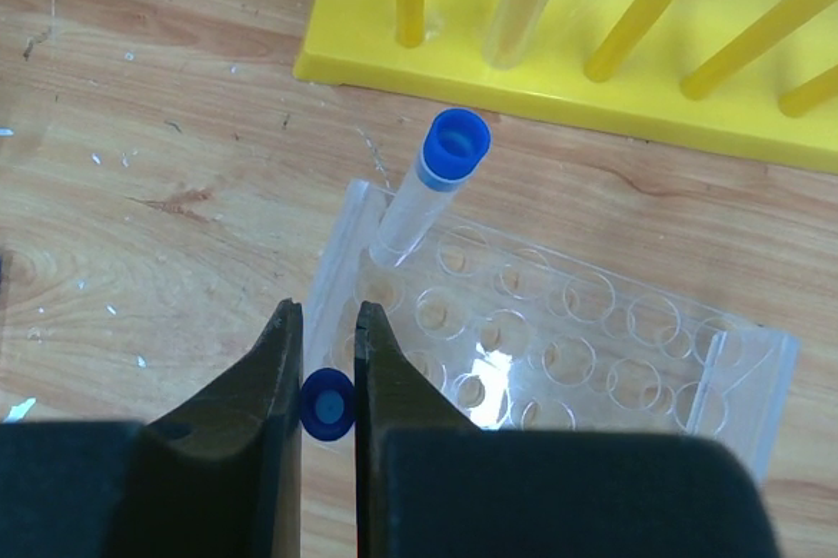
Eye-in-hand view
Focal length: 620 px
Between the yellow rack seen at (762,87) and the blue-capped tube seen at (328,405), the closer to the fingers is the blue-capped tube.
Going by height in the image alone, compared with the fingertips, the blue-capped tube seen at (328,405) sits lower.
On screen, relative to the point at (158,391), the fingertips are higher.
